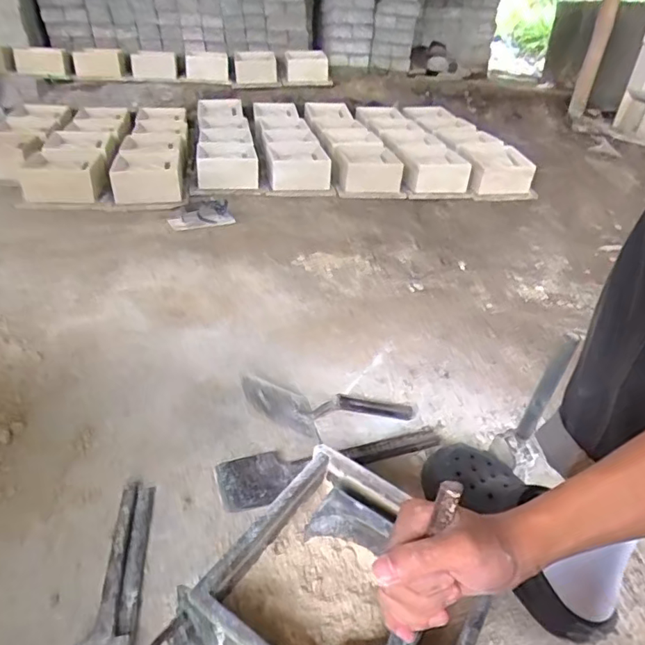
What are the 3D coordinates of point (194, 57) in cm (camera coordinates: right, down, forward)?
(-55.6, -115.6, 224.7)

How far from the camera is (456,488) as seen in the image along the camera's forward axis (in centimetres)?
33.6

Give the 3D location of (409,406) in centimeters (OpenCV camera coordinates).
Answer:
(14.7, 14.2, 87.3)

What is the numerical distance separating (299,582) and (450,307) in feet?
2.72

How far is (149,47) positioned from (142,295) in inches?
51.37

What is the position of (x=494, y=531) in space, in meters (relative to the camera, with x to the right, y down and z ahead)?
(0.117, 0.142, 0.351)

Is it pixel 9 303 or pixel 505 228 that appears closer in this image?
pixel 9 303

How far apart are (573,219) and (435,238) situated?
61.9cm

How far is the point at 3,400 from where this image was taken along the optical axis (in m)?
0.80

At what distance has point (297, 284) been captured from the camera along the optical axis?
1.20 meters

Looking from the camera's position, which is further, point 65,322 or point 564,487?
point 65,322

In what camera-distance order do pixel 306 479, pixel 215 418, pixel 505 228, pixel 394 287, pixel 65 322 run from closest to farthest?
pixel 306 479 → pixel 215 418 → pixel 65 322 → pixel 394 287 → pixel 505 228

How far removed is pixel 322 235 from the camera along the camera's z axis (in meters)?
1.51

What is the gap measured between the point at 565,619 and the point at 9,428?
30.45 inches

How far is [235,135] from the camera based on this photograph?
2019 mm

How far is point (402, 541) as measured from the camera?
0.34 metres

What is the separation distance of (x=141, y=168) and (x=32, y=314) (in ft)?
2.14

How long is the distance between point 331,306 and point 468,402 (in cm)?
38.3

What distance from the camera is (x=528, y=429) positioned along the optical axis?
2.366ft

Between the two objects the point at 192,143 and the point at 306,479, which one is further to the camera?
the point at 192,143

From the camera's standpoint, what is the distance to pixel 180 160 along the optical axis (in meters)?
1.59

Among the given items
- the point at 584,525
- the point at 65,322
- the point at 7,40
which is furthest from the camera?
the point at 7,40

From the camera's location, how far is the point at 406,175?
6.402 ft
